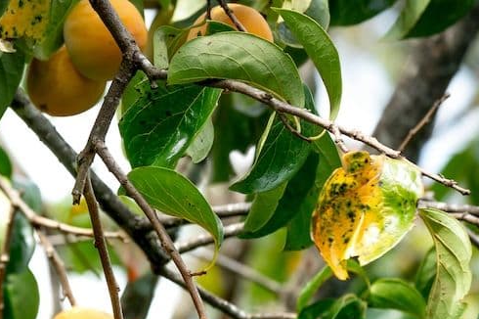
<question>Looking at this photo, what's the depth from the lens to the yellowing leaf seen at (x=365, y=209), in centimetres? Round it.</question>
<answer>About 98 centimetres.</answer>
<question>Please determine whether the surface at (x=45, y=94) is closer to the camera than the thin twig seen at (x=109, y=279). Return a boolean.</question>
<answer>false</answer>
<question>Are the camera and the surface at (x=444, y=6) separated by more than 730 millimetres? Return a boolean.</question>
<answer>true</answer>
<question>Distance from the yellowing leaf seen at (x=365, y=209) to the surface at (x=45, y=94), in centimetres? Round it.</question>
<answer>It comes to 33 centimetres.</answer>
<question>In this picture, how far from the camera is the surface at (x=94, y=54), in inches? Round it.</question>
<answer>Approximately 46 inches.</answer>
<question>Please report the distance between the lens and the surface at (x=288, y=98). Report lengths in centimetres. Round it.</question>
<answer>Close to 103 centimetres.</answer>
